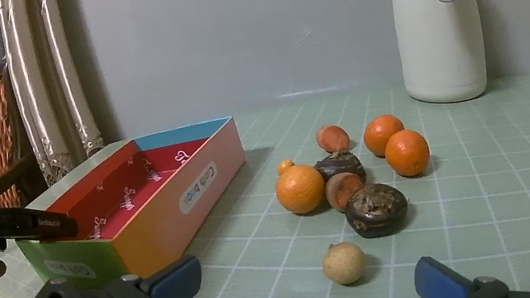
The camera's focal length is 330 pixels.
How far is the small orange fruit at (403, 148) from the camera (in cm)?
27.4
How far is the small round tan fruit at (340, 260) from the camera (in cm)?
18.9
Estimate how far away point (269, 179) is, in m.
0.343
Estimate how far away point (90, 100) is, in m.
0.732
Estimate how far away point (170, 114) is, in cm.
71.0
